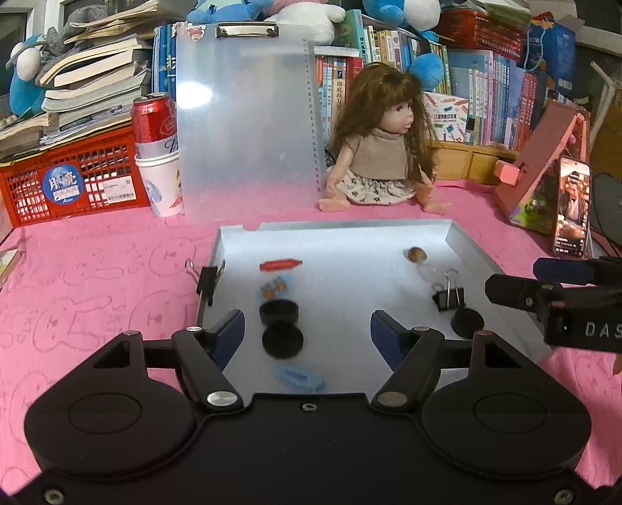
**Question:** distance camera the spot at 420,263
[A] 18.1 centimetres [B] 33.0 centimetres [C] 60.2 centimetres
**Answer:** [B] 33.0 centimetres

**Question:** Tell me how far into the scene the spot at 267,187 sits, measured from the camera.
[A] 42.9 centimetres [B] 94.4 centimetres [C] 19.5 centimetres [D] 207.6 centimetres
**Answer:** [A] 42.9 centimetres

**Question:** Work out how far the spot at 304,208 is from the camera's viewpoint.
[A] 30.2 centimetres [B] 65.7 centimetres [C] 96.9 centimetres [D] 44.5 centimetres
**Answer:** [D] 44.5 centimetres

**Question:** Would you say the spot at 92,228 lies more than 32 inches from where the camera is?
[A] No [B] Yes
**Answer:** [A] No

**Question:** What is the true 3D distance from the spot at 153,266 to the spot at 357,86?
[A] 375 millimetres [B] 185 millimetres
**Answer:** [A] 375 millimetres

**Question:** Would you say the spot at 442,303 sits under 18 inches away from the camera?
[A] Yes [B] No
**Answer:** [A] Yes

